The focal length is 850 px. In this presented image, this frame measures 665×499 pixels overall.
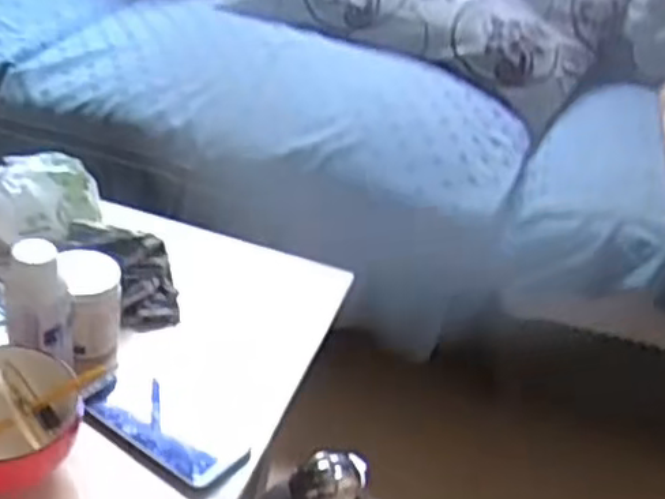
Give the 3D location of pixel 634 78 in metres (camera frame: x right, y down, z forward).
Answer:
(0.573, -0.321, 1.874)

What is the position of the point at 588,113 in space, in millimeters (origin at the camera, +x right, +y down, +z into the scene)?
(478, -250, 1823)

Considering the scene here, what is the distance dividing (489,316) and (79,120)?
32.20 inches

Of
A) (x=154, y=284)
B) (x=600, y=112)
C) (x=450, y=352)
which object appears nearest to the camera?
(x=154, y=284)

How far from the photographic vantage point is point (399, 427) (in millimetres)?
1624

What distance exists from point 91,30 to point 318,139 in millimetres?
678

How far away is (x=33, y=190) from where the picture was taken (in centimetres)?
91.9

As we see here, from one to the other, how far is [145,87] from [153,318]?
835 mm

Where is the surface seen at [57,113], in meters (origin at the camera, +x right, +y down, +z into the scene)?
(-0.519, -0.257, 1.593)

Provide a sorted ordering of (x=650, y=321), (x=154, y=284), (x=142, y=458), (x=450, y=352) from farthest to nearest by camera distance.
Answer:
(x=450, y=352) → (x=650, y=321) → (x=154, y=284) → (x=142, y=458)

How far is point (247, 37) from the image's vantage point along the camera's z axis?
5.711 ft

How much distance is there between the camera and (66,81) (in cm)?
163.4

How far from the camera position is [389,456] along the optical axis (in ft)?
5.39

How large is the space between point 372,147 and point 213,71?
355 millimetres

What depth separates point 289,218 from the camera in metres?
1.49

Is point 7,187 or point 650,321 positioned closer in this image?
point 7,187

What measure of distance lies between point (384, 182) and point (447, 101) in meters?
0.26

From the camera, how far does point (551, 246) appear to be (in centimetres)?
141.8

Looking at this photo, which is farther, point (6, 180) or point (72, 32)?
point (72, 32)

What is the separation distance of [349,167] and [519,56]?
0.49 metres

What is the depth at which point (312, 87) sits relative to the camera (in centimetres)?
159.5

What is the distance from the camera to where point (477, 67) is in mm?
1753

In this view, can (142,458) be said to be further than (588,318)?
No
